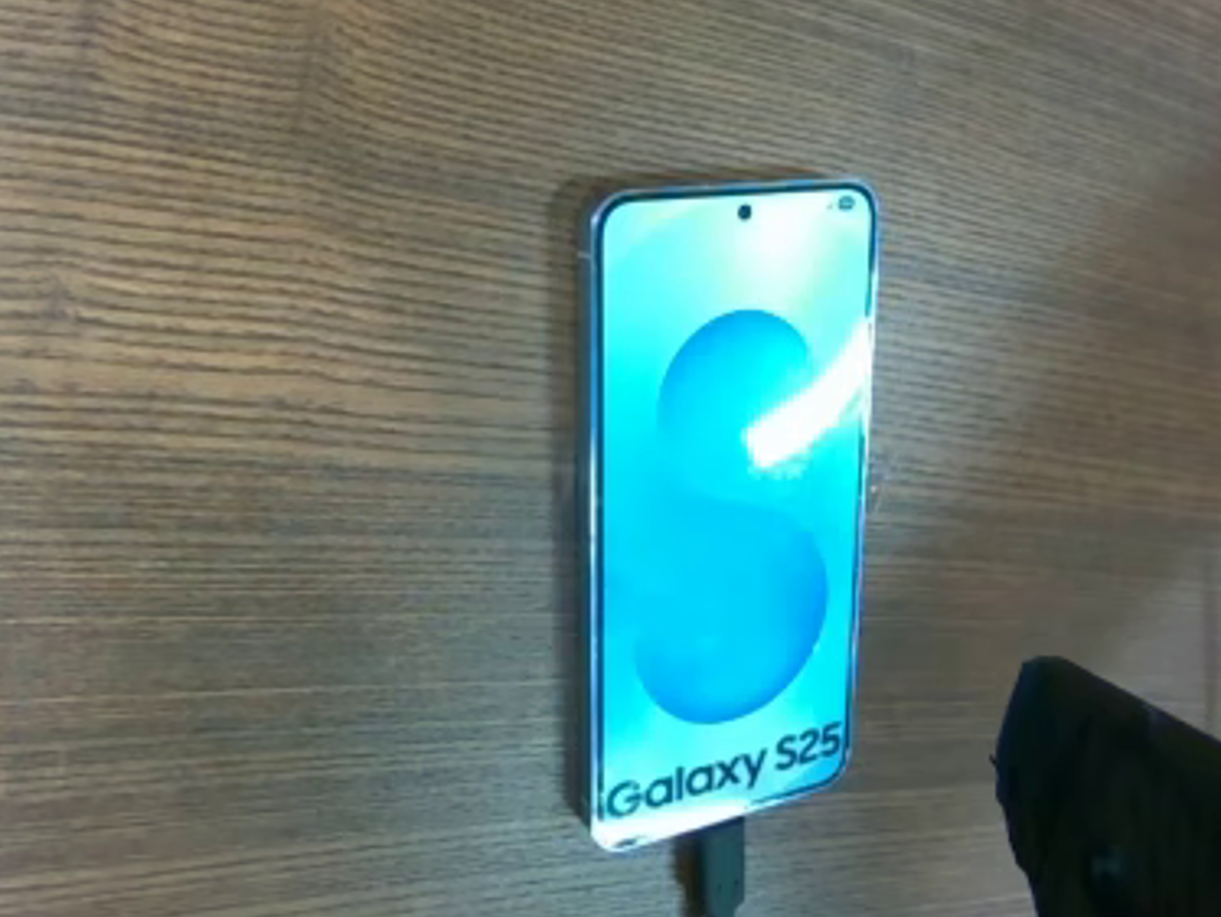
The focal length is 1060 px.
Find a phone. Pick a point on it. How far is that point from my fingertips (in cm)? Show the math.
Where the fingertips would meet: at (490, 714), depth ≈ 9.5 cm
Phone: at (729, 265), depth ≈ 21.7 cm
Forward = object depth − fingertip depth = 21.7 − 9.5 = 12.2 cm
Right of the fingertips ≈ 4.8 cm
Down from the fingertips ≈ -4.9 cm
Distance = √(forward² + right² + down²) = √(12.2² + 4.8² + (-4.9)²) = 14.0 cm
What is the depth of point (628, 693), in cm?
22.7
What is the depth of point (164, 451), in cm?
18.6
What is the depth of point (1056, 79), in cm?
25.8
